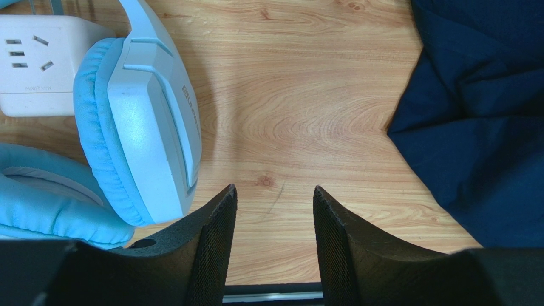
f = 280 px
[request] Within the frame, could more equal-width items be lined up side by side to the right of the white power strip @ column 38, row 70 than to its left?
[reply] yes
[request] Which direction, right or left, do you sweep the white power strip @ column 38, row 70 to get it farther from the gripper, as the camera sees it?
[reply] left
